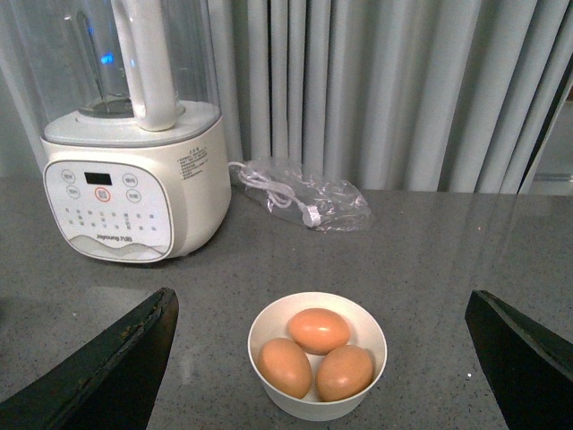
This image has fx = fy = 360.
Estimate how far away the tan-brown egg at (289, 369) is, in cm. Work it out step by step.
Real size ≈ 5.3 cm
Opposite edges: (264, 344), (309, 389)
Apparent size = √((309 − 264)² + (389 − 344)²) = 64 px
Distance = focal length × real size ÷ apparent size = 360 × 5.3 ÷ 64 = 29.8 cm
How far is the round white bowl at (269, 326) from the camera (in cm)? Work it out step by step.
Real size ≈ 11.6 cm
Opposite edges: (275, 401), (354, 302)
Apparent size = √((354 − 275)² + (401 − 302)²) = 127 px
Distance = focal length × real size ÷ apparent size = 360 × 11.6 ÷ 127 = 32.9 cm
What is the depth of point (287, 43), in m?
0.546
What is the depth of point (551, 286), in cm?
43.7
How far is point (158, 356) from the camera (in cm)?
8.9
